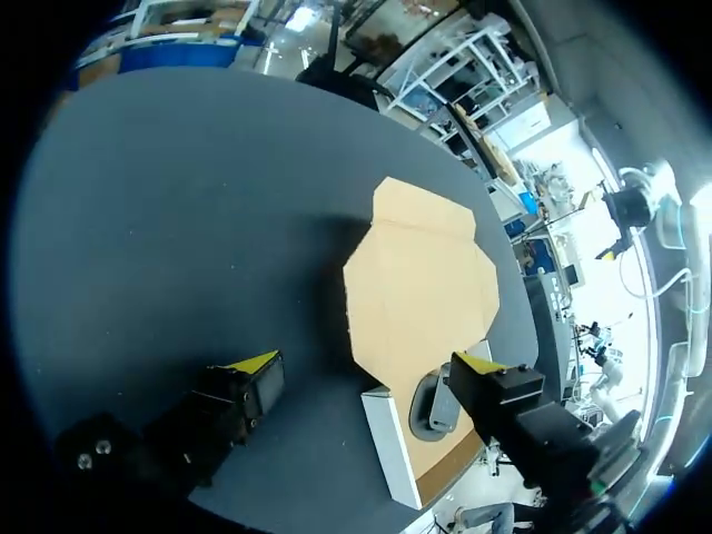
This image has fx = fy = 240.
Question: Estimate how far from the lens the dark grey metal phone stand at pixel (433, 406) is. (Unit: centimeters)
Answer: Approx. 22.4 cm

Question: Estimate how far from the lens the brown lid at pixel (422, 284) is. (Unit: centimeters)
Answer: Approx. 21.7 cm

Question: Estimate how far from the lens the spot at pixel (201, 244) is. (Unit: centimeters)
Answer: Approx. 15.6 cm

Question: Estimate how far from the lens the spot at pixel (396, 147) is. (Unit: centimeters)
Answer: Approx. 41.2 cm

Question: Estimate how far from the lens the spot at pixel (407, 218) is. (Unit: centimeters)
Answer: Approx. 21.8 cm

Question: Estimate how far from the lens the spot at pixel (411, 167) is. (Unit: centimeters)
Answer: Approx. 41.2 cm

